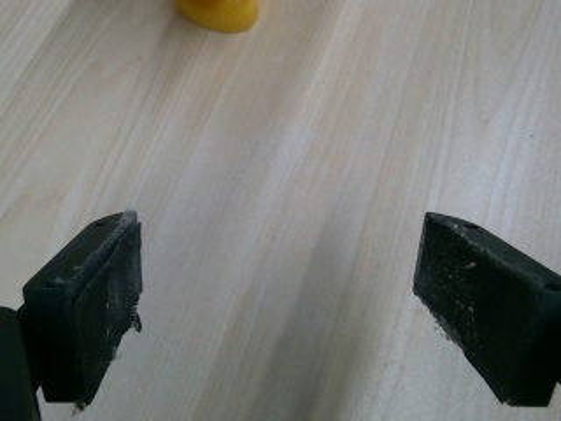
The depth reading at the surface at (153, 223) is 16 cm.
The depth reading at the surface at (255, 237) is 16 cm.
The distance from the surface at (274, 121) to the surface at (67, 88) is 11 cm.
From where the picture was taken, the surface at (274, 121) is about 18 cm away.
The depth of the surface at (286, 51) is 19 cm.
